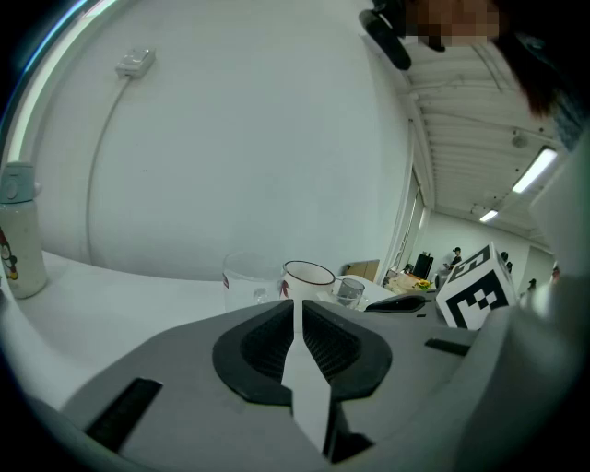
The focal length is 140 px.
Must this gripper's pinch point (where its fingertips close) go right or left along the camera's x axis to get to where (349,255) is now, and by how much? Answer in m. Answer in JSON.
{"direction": "right", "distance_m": 0.314}

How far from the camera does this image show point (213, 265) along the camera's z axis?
14.53 inches

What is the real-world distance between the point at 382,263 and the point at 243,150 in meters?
1.492

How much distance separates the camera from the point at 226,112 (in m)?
0.276

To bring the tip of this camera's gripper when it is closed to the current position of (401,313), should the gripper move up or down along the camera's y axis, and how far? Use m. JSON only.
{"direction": "down", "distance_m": 0.049}

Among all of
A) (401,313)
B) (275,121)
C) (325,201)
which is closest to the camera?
(401,313)

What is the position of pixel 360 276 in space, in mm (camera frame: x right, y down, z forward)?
(472, 298, 954)

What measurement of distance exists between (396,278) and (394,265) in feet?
5.184

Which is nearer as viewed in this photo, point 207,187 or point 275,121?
point 207,187

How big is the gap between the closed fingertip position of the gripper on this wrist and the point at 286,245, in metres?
0.400

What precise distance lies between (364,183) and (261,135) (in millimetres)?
615

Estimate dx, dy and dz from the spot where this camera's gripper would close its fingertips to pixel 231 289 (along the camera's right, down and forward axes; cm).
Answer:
(-7.7, 0.5, 2.6)

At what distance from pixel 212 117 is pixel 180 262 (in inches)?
15.48

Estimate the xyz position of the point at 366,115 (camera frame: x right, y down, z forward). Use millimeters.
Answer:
(396, -686, 599)

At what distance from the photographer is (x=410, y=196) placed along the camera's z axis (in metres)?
2.175

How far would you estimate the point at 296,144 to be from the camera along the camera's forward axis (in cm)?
42.2

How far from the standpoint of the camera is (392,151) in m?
0.881

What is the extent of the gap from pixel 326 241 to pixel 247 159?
46.9 centimetres

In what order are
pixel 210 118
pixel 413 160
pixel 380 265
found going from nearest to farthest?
pixel 210 118, pixel 380 265, pixel 413 160

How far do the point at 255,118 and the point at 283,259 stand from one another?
47.4cm

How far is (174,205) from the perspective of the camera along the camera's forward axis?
0.275 meters

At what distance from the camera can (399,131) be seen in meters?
0.930

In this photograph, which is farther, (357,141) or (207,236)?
(357,141)

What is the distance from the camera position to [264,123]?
34.3 centimetres

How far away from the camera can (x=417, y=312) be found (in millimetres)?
135

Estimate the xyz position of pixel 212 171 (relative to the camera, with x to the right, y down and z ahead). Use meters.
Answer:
(-0.217, -0.165, 0.308)

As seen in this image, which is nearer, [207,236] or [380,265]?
[207,236]
